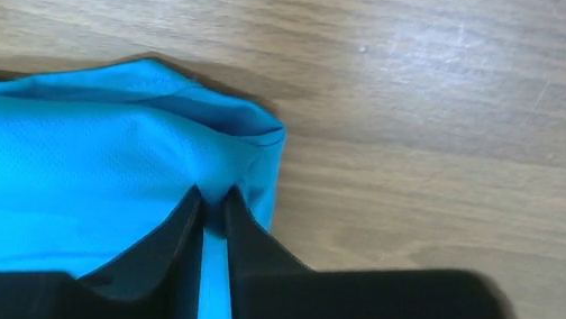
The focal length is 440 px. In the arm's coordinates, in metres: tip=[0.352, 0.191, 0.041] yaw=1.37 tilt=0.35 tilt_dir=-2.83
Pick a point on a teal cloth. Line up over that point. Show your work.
Teal cloth: at (71, 181)
Going straight down, the gripper lands at: (213, 196)
Offset right in the image ≈ -0.052 m
Offset up in the image ≈ 0.001 m
Image right, in the arm's axes = (cos(yaw), sin(yaw)) = (cos(1.37), sin(1.37)) = (0.199, 0.980)
Image up, in the arm's axes = (-sin(yaw), cos(yaw)) = (-0.980, 0.199)
Move = offset right × image right + offset up × image up = -0.052 × (0.199, 0.980) + 0.001 × (-0.980, 0.199) = (-0.011, -0.051) m
Goal = tip + move = (0.352, 0.191) + (-0.011, -0.051) = (0.341, 0.140) m
Length of the move = √((-0.011)² + (-0.051)²) = 0.052 m
Lined up before the move (within 0.02 m)? 0.052 ≥ 0.02, so no
